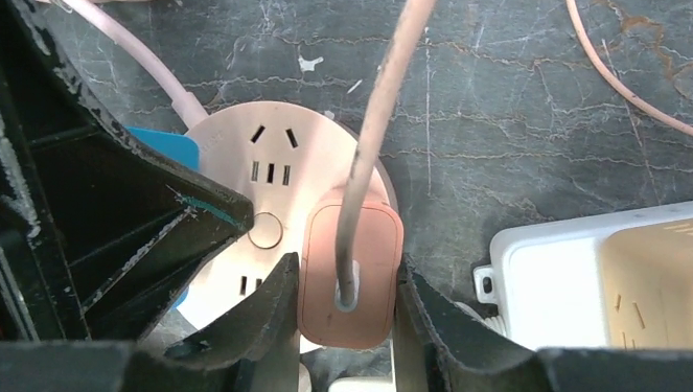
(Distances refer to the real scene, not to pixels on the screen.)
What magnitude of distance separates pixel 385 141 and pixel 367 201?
3.07 inches

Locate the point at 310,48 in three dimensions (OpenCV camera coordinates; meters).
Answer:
(-0.015, -0.064, 0.199)

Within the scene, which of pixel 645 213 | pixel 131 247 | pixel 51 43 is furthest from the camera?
pixel 645 213

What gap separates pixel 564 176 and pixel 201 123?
0.150 m

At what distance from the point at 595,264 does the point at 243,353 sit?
0.138m

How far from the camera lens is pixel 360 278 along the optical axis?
125mm

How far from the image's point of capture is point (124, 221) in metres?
0.122

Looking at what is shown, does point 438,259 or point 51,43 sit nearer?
point 51,43

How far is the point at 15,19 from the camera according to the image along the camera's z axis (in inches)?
3.04

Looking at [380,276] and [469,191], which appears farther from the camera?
[469,191]

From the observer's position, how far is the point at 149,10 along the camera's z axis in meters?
0.207

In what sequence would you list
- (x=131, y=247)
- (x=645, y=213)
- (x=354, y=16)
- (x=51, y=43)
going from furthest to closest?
1. (x=354, y=16)
2. (x=645, y=213)
3. (x=131, y=247)
4. (x=51, y=43)

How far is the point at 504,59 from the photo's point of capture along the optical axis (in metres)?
0.189

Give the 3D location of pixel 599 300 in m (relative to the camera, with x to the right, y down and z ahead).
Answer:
(0.092, 0.038, 0.161)

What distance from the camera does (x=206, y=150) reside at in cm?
17.6

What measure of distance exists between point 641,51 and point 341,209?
5.84 inches

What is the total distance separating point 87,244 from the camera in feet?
0.375

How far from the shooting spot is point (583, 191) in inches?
7.42

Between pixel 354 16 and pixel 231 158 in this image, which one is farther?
pixel 354 16

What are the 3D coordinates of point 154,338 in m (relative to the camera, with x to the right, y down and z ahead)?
(-0.094, 0.070, 0.220)

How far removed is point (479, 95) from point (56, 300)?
0.165m

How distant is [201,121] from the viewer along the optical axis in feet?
0.574

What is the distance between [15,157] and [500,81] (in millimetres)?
169
